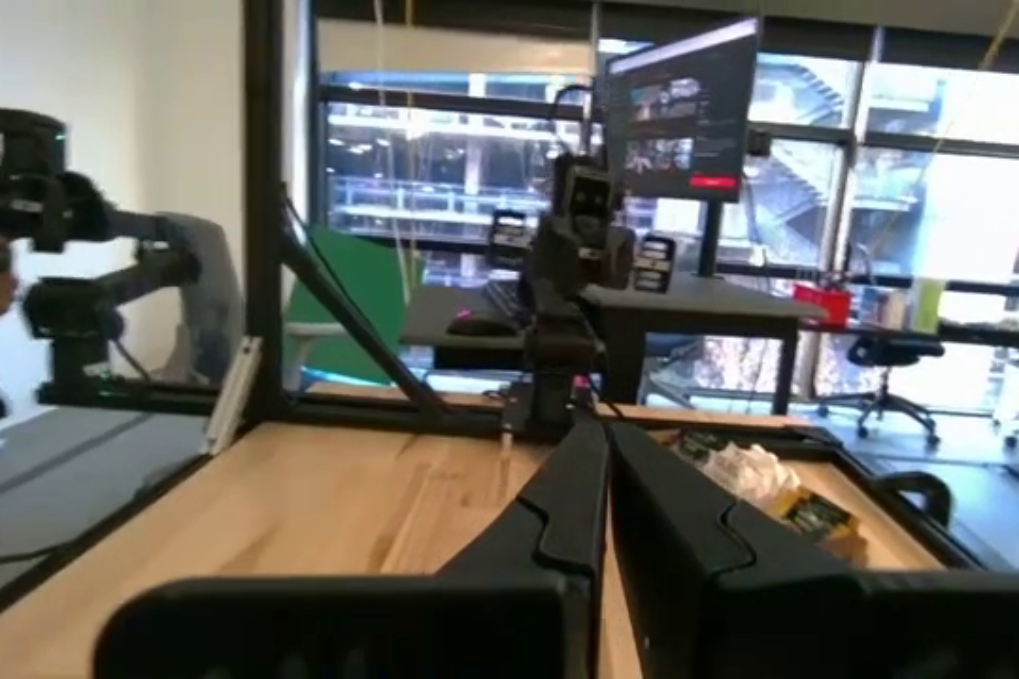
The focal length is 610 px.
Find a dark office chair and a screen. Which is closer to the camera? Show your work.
Dark office chair: pixel (882, 395), depth ~ 355.1 cm
Screen: pixel (678, 102), depth ~ 121.8 cm
Compare the depths: 121.8 < 355.1
Answer: screen
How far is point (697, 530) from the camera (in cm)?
6.7
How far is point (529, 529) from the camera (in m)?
0.067
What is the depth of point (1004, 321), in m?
2.552
